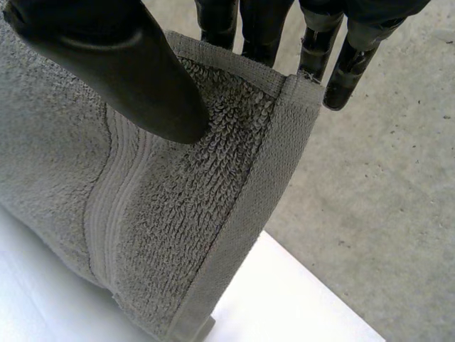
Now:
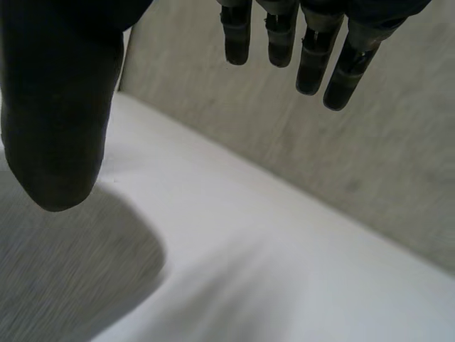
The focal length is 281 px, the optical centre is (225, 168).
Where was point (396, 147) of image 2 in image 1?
[287, 187]
